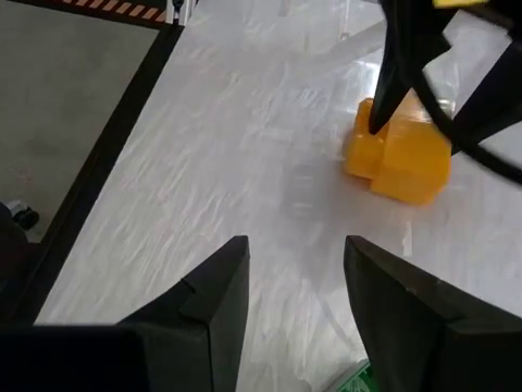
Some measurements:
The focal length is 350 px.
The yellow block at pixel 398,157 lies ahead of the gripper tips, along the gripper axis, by 10.1 cm.
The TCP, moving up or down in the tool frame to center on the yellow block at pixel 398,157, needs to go 0.6 cm up.
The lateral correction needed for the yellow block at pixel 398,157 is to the right.
